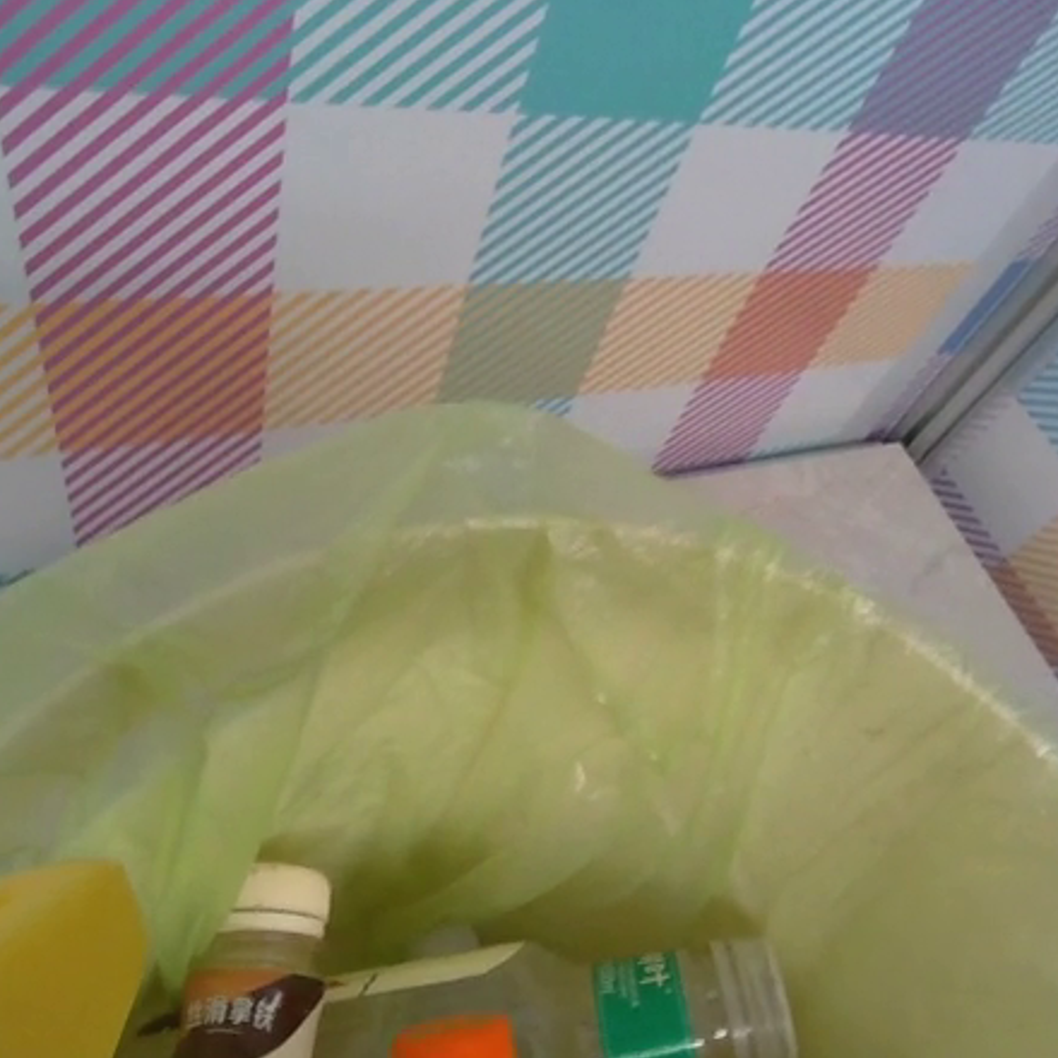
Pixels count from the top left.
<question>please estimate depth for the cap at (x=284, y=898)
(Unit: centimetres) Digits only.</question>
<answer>25.9</answer>
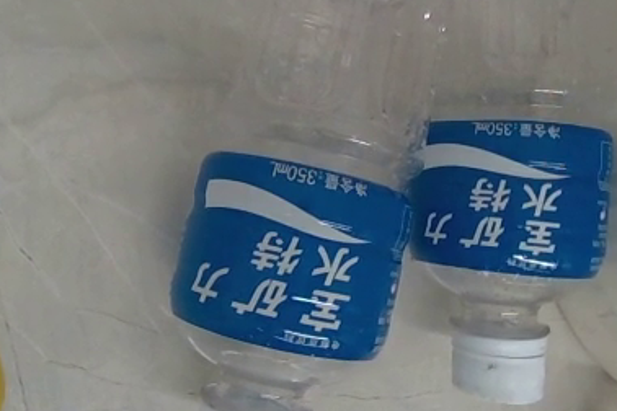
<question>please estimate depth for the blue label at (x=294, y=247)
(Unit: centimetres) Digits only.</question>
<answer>16.0</answer>
